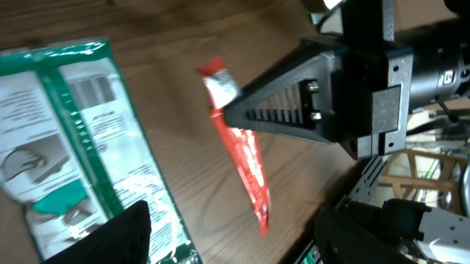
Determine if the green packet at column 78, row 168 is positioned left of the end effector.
yes

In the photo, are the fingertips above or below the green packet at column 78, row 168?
below

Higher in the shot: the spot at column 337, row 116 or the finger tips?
the spot at column 337, row 116

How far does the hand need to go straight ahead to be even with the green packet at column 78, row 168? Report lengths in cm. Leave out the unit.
12.2

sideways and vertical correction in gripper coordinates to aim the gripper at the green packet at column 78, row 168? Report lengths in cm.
15.4 left; 6.2 down

